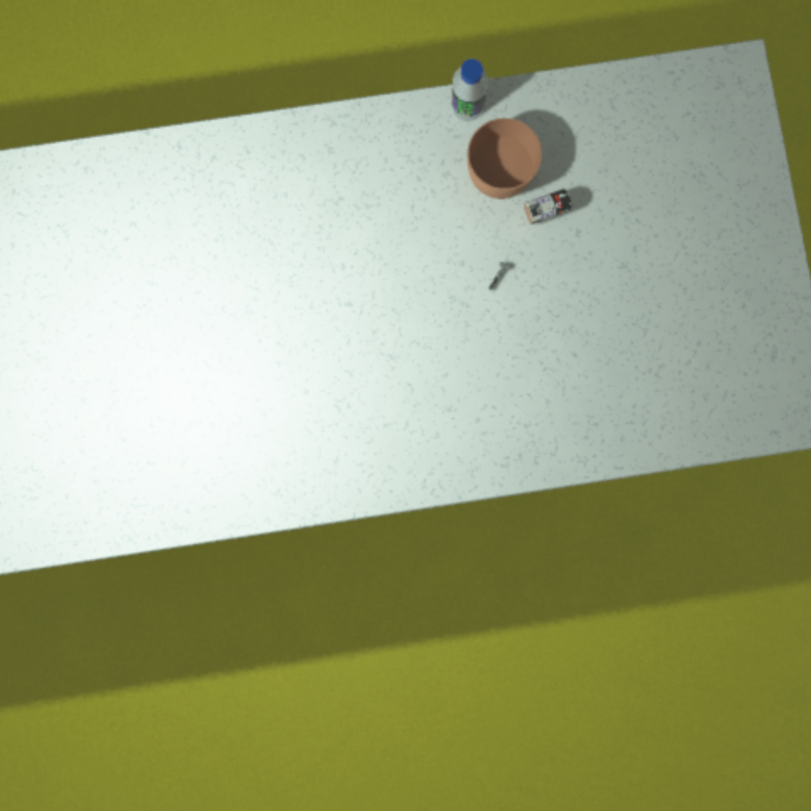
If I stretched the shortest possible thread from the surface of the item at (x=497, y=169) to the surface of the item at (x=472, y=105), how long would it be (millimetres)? 29 mm.
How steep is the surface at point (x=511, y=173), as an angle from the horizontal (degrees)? 0°.
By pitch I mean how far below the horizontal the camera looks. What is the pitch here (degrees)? 85°.
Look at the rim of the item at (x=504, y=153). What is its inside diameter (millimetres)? 101 mm.
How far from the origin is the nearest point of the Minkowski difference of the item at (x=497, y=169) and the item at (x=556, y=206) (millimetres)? 17 mm.
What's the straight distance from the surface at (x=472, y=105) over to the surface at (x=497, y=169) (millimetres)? 97 mm.
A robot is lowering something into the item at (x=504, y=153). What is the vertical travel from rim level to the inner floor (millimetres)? 47 mm.
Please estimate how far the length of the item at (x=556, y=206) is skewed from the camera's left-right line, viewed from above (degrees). 21°.
